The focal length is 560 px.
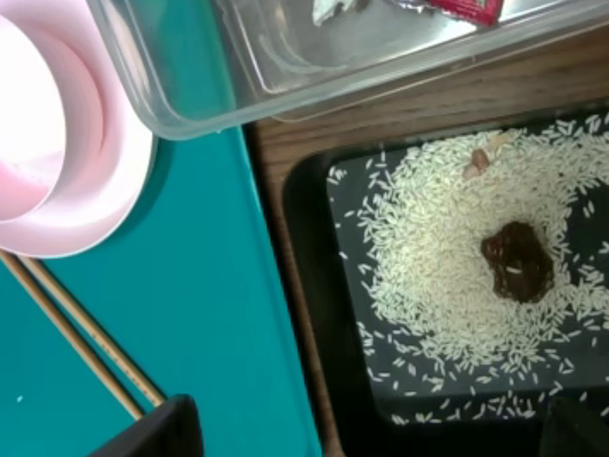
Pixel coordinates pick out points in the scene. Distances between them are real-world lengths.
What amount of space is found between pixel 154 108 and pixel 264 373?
0.653ft

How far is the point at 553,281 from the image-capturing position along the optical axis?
28.1cm

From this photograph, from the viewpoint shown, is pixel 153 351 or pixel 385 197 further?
pixel 153 351

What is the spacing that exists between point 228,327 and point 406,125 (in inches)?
6.74

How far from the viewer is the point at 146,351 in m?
0.390

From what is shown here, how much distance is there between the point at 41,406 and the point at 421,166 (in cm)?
33.9

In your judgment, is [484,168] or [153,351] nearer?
[484,168]

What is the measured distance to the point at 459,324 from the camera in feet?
1.002

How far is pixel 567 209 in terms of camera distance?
269 millimetres

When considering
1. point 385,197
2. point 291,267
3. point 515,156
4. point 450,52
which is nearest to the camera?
point 450,52

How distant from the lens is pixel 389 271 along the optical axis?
312 mm

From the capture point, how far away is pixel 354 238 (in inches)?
12.39

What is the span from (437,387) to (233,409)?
139 millimetres

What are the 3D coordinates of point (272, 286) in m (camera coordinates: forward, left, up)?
(0.332, 0.018, -0.034)

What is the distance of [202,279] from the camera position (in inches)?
14.17

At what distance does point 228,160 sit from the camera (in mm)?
332

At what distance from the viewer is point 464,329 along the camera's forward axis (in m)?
0.305

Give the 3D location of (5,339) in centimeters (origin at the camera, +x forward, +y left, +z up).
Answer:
(43.3, 21.7, -8.2)

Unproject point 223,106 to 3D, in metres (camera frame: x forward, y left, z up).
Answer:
(0.288, 0.040, 0.062)

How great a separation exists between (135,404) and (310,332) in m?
0.148

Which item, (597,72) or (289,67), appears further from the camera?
(289,67)

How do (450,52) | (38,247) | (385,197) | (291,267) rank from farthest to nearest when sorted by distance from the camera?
(38,247) → (291,267) → (385,197) → (450,52)

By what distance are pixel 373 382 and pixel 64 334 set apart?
220 mm
